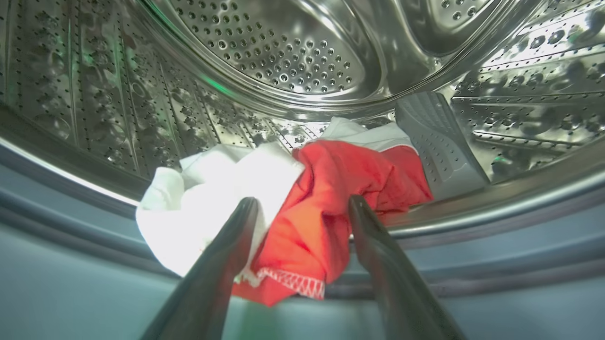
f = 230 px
The camera sees pixel [126, 199] at a depth of 13.9 cm.
The camera sees pixel [113, 292] at a depth of 11.0 cm.
The camera sees pixel [100, 189] at a depth of 13.6 cm.
The camera sees pixel [119, 187] at a depth of 14.2 cm.
The camera sees pixel [105, 280] at a depth of 11.2 cm.
The camera sees pixel [107, 238] at a depth of 12.3 cm.
